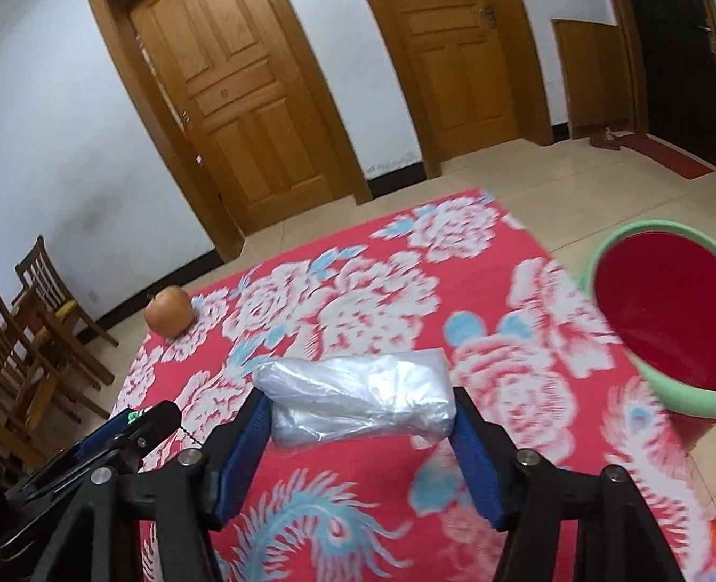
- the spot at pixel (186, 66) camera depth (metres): 1.409
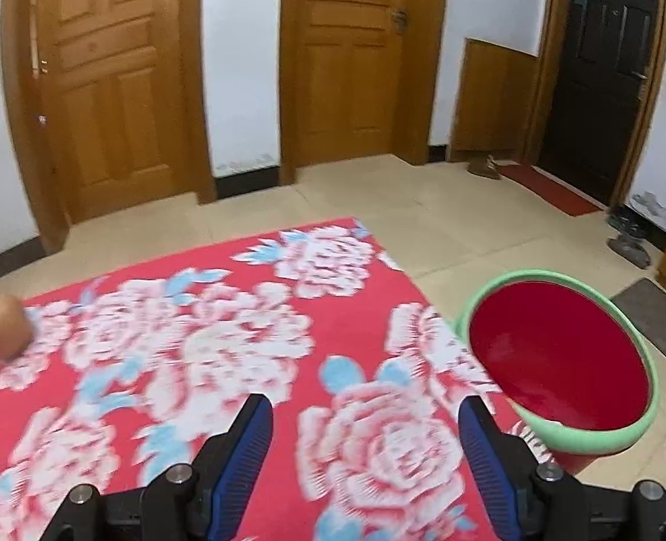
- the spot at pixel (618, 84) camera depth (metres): 1.650
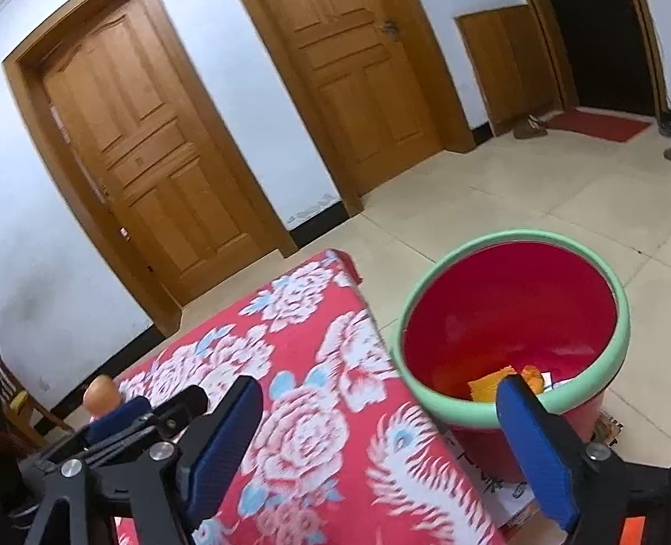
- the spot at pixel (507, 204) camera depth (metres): 1.442
